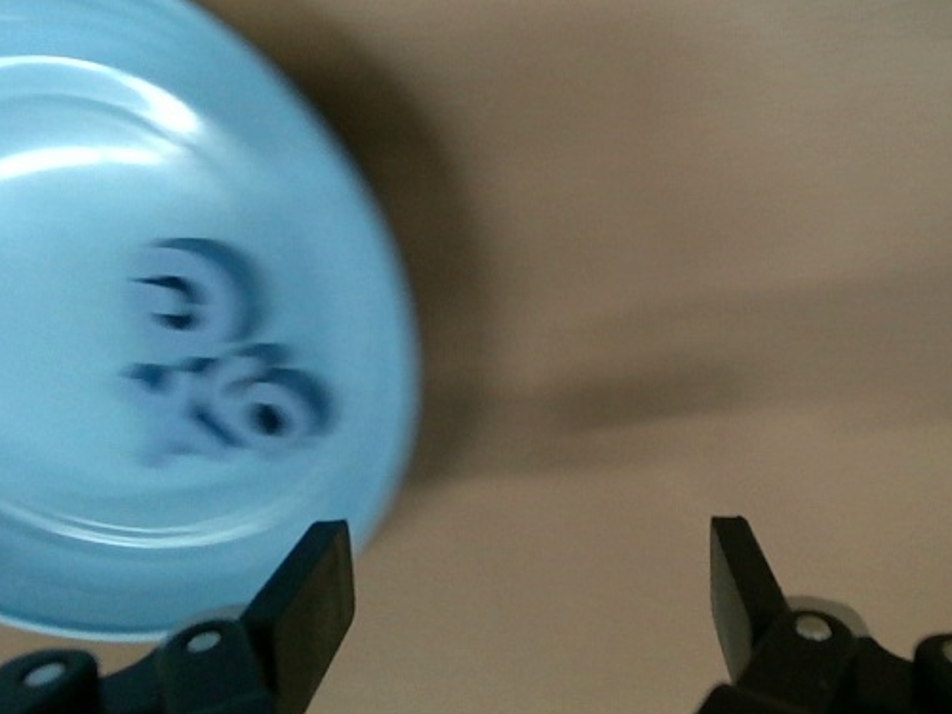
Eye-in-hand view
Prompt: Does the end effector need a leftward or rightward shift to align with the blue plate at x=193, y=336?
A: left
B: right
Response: A

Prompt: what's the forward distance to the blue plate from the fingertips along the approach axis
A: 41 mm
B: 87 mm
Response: A

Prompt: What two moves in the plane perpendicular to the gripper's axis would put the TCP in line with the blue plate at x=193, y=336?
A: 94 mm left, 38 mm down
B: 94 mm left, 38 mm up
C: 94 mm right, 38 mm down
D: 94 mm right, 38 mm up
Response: B

